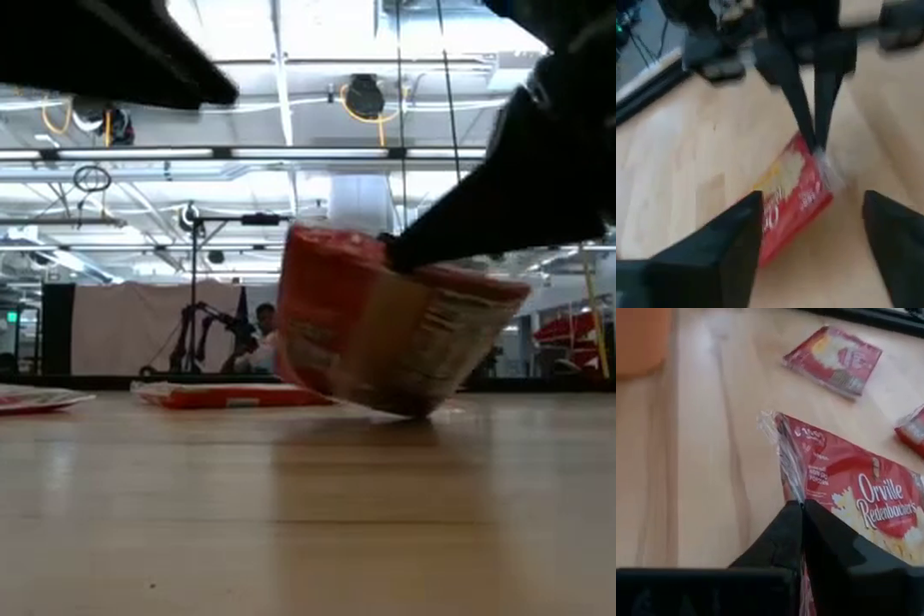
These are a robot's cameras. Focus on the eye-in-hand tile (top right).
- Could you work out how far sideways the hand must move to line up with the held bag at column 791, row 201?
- 1.2 cm left
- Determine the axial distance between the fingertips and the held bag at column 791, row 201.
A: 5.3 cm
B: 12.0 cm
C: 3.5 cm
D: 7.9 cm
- D
